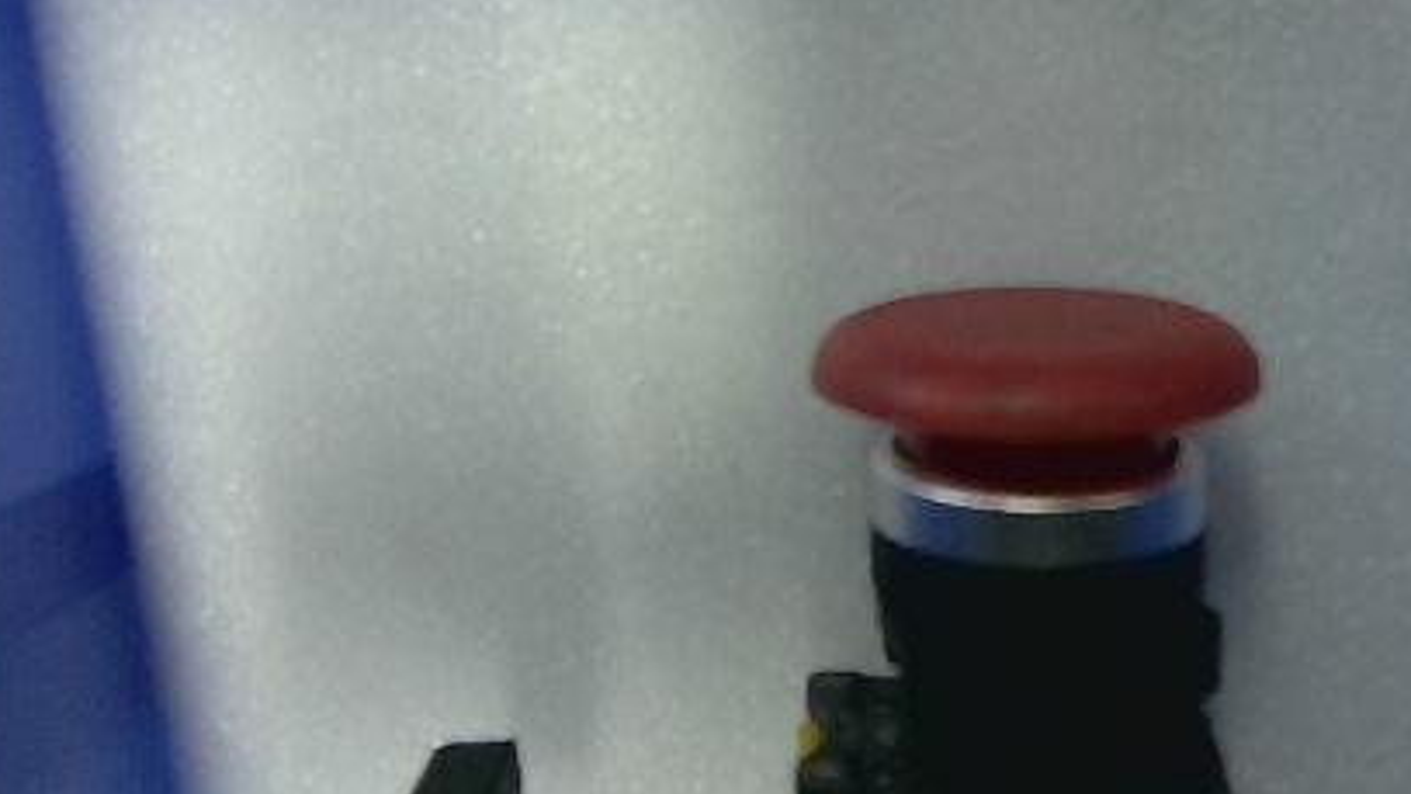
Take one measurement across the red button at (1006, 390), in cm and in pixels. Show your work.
True size: about 3.8 cm
Edges: (819, 390), (1260, 390)
Size in pixels = 1260 - 819 = 441 px
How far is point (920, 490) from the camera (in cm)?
13.3
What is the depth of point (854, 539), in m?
0.160
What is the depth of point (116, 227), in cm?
15.9
